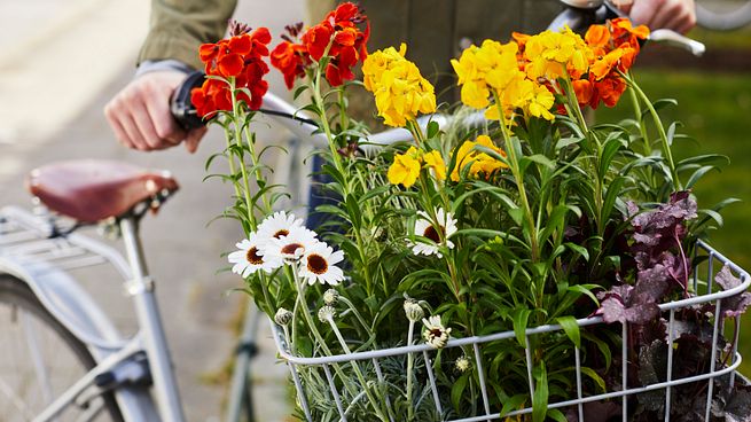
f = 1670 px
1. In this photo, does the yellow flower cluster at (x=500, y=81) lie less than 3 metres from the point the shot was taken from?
yes
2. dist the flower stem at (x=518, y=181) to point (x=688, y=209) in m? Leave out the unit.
0.14
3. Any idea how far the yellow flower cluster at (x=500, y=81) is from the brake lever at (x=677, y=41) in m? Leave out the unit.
0.42
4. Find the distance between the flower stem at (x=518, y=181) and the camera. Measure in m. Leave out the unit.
1.23
